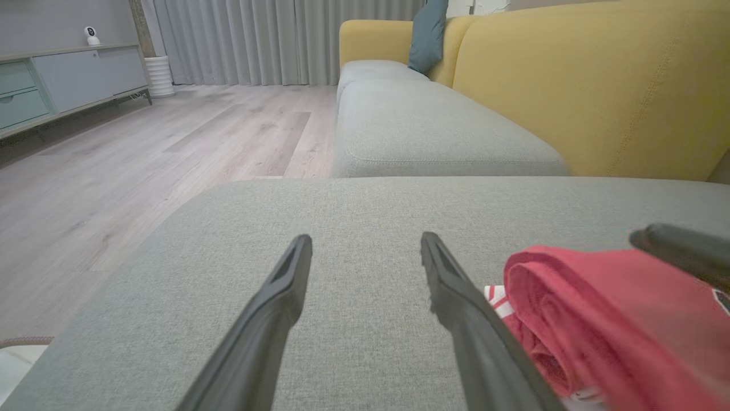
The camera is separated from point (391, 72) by 1752 mm.
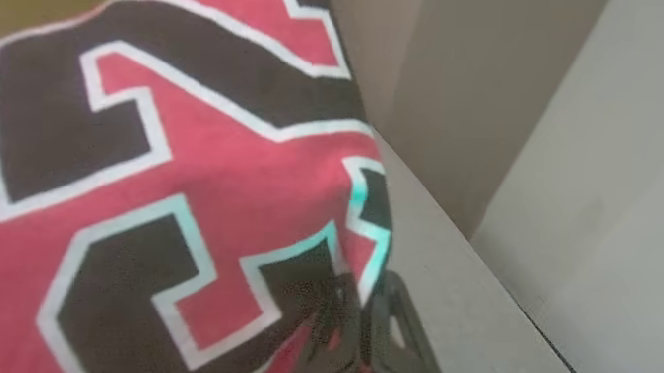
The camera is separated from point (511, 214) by 684 mm.
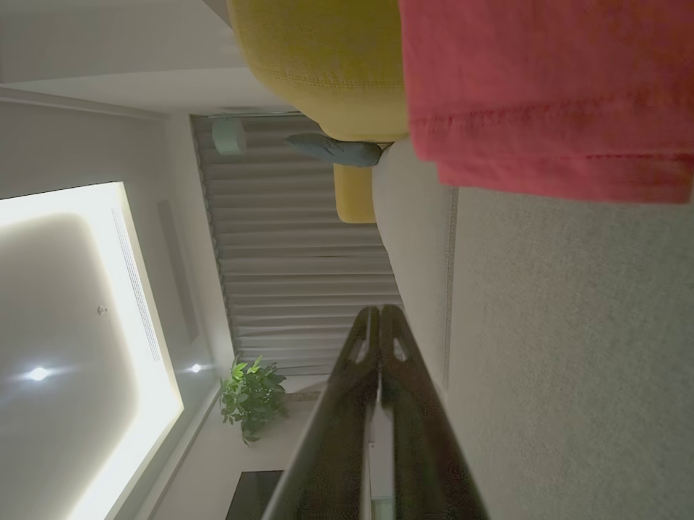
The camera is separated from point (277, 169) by 3798 mm.
